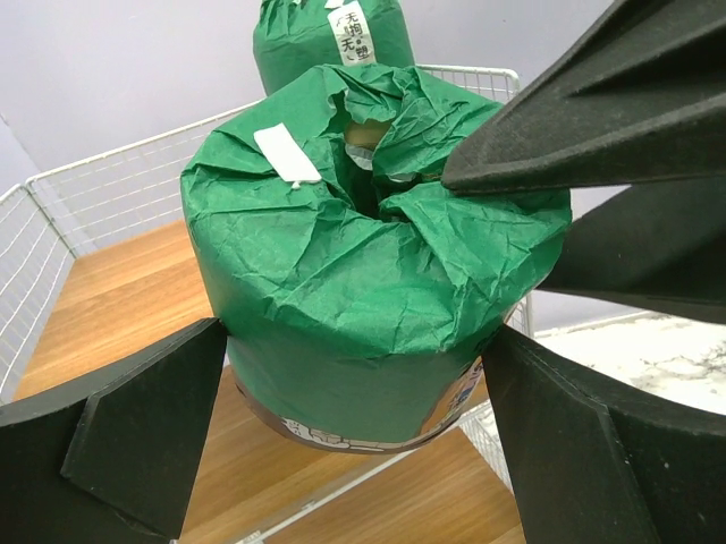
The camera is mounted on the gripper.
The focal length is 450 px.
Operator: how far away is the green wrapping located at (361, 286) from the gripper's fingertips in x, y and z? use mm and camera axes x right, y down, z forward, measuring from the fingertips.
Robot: 5, -17, -44
